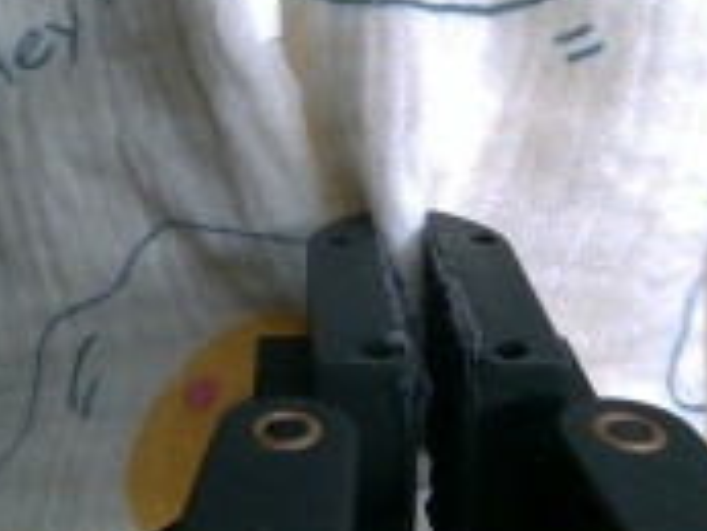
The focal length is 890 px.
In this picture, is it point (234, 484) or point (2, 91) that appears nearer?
point (234, 484)

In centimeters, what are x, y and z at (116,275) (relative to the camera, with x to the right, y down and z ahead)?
(-3.7, 0.2, 13.6)

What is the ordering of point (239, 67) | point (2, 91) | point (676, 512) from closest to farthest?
point (676, 512) < point (239, 67) < point (2, 91)

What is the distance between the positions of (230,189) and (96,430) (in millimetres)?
41

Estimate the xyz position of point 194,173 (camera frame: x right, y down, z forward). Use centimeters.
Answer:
(-2.4, -1.4, 13.1)

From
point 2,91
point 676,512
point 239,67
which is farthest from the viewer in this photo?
point 2,91

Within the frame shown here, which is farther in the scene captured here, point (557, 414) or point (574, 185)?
point (574, 185)

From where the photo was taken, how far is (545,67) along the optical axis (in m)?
0.13

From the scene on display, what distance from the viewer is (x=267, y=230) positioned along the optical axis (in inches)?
4.92

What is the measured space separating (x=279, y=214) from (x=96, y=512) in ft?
0.16

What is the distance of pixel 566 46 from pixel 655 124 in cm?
1.8

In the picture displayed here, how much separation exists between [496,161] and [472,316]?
4.8 cm

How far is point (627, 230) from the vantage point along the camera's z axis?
13.3 centimetres

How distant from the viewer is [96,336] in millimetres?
136

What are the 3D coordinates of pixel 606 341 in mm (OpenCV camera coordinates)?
(39, 12, 138)

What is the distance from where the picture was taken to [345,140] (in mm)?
117

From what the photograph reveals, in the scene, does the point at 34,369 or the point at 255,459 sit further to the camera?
the point at 34,369

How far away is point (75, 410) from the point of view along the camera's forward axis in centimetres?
13.4

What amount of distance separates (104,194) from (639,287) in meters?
0.08

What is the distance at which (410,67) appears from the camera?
113 millimetres

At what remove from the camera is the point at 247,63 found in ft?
0.39

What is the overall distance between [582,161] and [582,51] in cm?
1.6

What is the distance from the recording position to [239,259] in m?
0.13
